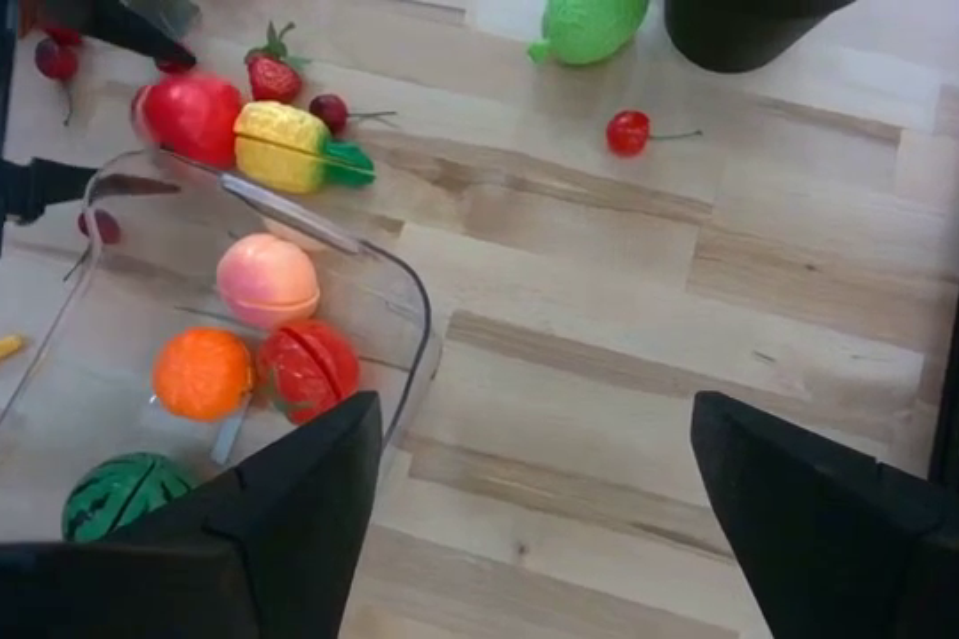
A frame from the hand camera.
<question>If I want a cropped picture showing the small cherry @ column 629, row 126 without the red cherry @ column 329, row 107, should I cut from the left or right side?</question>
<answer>Left</answer>
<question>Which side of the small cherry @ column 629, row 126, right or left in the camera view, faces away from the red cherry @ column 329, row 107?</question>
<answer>Right</answer>
